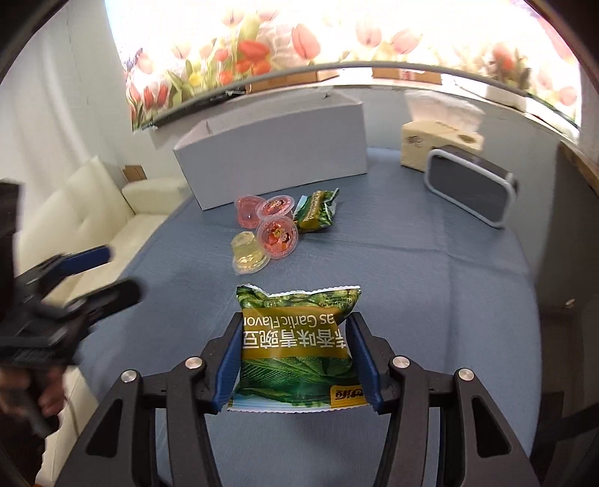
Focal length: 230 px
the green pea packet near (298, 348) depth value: 10.5cm
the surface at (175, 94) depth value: 51.2cm
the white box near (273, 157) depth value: 31.9cm
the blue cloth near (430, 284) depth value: 20.5cm
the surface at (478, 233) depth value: 22.9cm
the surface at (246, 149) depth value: 30.3cm
